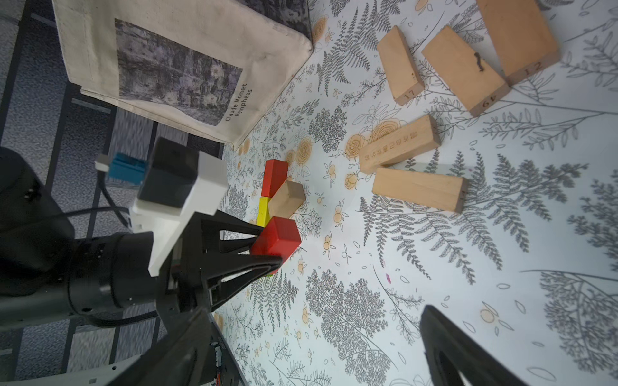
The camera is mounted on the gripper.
### Identify whether the plain wood block seen at (286, 198) is left or right of the gripper in the image.
left

### Does the yellow block seen at (264, 211) sit on the left-hand side of the gripper in this picture? Reply YES or NO.
YES.

### How far is it from the fingertips to the red block seen at (274, 177)? In m, please. A rough figure will do. Leave out the unit.
0.28

### Given the gripper's current pointing direction, how far ahead of the fingertips is the yellow block seen at (264, 211)? In m, please. A rough figure will do. Leave out the unit.
0.24

### How far does the arm still need to advance before the fingertips are even with the plain wood block seen at (286, 198)? In m, please. A rough figure will do. Leave out the unit.
0.21

